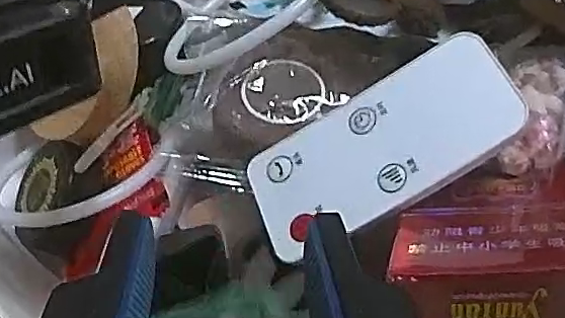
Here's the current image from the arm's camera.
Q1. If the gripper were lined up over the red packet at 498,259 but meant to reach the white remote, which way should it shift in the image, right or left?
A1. left

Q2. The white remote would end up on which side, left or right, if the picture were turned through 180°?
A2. left

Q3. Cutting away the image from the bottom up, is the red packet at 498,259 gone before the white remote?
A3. yes

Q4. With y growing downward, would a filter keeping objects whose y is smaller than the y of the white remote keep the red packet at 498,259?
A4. no

